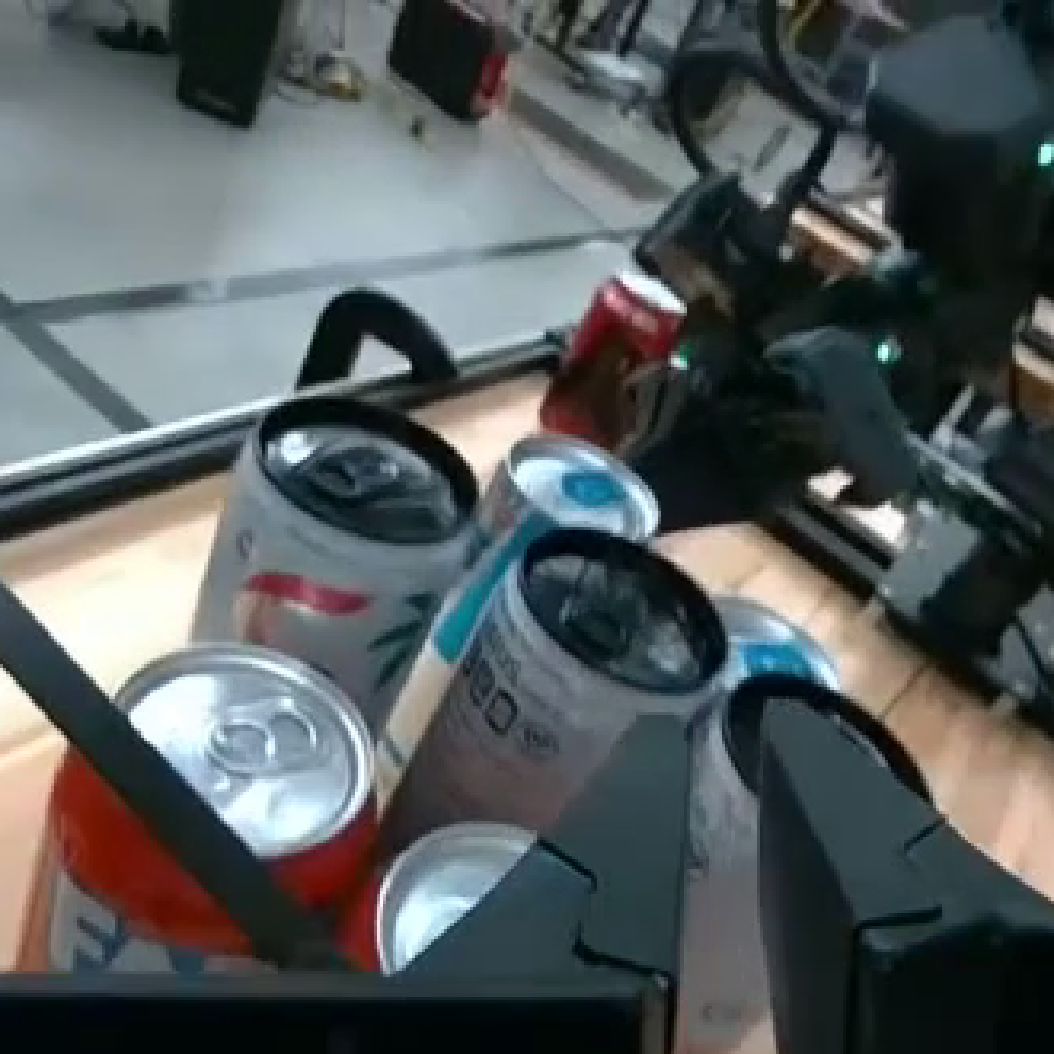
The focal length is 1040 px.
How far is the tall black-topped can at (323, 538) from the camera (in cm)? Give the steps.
Actual size ≈ 5.4 cm
Opposite edges: (232, 494), (438, 595)
Apparent size = √((438 − 232)² + (595 − 494)²) = 229 px
Depth = focal length × actual size ÷ apparent size = 1040 × 5.4 ÷ 229 = 24.5 cm
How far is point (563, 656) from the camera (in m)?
0.217
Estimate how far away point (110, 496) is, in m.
0.485
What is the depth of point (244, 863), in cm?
17.5
